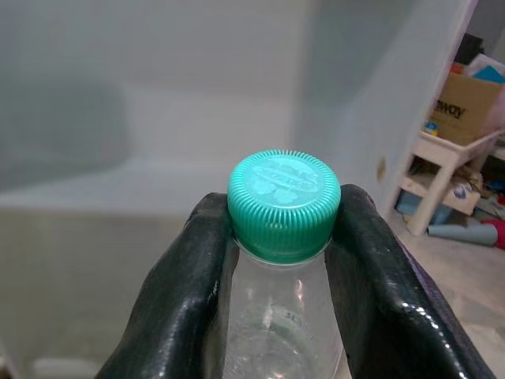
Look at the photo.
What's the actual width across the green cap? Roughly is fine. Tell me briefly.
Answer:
To grasp the green cap, the gripper must open about 3 centimeters.
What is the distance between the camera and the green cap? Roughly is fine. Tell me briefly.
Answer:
In camera coordinates, the green cap has a depth of 8 centimeters.
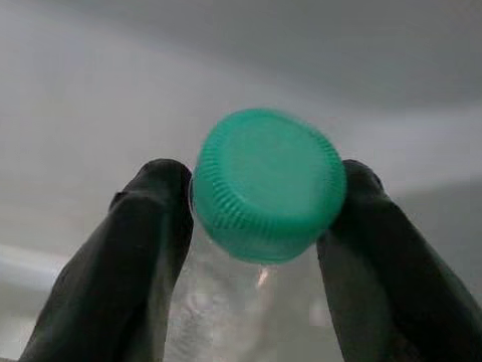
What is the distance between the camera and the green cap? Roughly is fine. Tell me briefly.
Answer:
In camera coordinates, the green cap has a depth of 8 centimeters.
